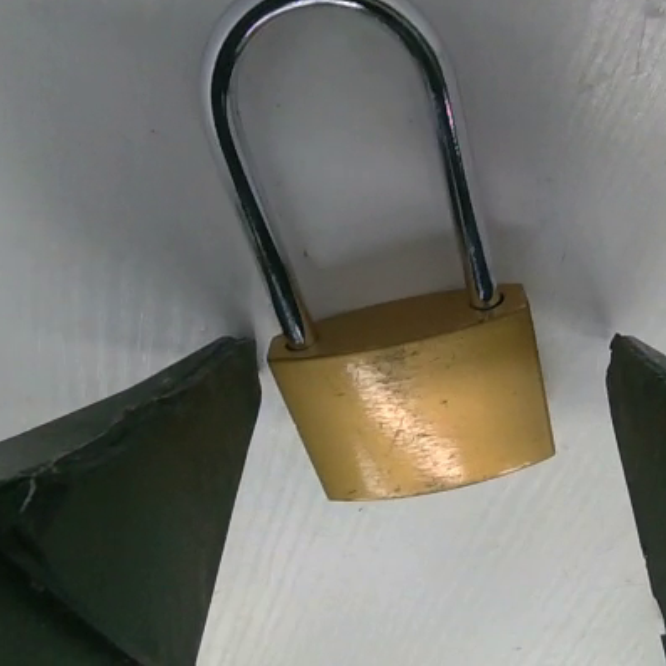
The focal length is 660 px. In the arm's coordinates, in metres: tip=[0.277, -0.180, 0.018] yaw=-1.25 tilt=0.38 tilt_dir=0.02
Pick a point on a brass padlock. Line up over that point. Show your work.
Brass padlock: pixel (416, 393)
Spot straight below the gripper: (430, 349)
Offset right in the picture ≈ -0.003 m
Offset up in the picture ≈ -0.001 m
Picture right, in the arm's axes = (cos(yaw), sin(yaw)) = (cos(-1.25), sin(-1.25)) = (0.315, -0.949)
Picture up, in the arm's axes = (-sin(yaw), cos(yaw)) = (0.949, 0.315)
Move = offset right · picture right + offset up · picture up = -0.003 · (0.315, -0.949) + (-0.001) · (0.949, 0.315) = (-0.002, 0.003) m
Goal = tip + move = (0.277, -0.180) + (-0.002, 0.003) = (0.275, -0.177) m
Length of the move = √((-0.002)² + 0.003²) = 0.004 m
Lined up before moving (within 0.02 m)? 0.004 < 0.02, so yes
